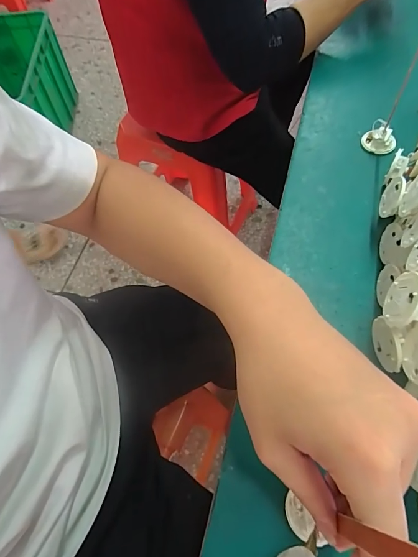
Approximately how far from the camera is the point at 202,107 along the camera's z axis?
2.319 feet

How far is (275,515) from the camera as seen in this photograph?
25.0 cm

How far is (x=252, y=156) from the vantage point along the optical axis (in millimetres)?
765

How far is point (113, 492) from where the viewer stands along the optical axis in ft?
1.34

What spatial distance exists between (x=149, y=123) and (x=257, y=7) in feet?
1.21

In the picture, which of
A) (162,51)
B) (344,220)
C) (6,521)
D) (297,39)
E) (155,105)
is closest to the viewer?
(6,521)

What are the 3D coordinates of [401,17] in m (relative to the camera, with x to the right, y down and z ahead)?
(0.303, -0.411, 0.551)

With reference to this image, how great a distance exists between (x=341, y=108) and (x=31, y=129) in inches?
15.73

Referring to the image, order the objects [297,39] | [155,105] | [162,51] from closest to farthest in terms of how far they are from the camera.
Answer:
[297,39] → [162,51] → [155,105]

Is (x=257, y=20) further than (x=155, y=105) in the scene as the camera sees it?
No

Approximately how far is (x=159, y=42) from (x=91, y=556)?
722 millimetres

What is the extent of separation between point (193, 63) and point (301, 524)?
2.149 ft

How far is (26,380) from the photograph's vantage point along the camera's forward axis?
310mm

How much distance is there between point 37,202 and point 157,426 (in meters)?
0.39

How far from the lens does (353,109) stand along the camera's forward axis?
46.8 cm

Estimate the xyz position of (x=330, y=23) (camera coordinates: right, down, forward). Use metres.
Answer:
(0.170, -0.356, 0.490)

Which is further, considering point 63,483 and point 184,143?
point 184,143

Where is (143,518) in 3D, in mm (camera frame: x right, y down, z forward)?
(-74, 272, 397)

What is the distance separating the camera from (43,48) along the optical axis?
148.0cm

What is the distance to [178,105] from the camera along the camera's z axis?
0.71 meters

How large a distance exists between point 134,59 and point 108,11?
3.09 inches

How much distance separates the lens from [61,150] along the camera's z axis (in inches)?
10.30

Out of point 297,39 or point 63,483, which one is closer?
point 63,483
